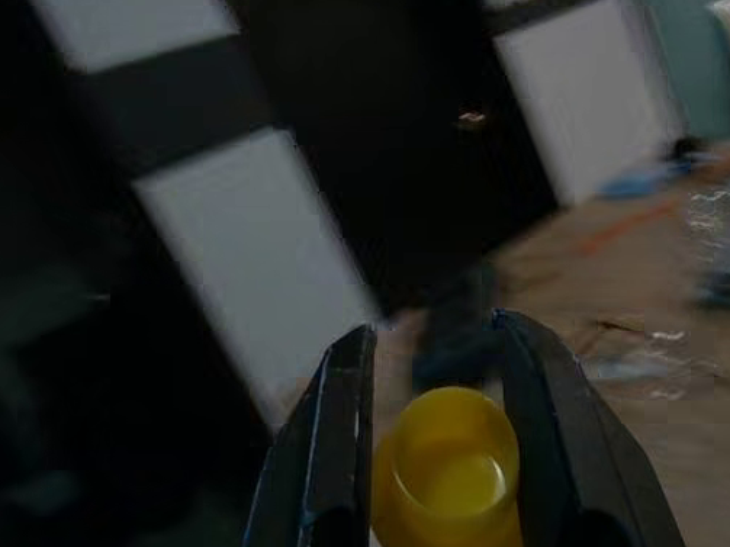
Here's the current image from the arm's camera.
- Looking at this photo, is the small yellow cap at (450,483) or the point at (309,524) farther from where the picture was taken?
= small yellow cap at (450,483)
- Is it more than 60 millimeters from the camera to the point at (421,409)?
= yep
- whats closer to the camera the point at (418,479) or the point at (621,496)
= point at (621,496)
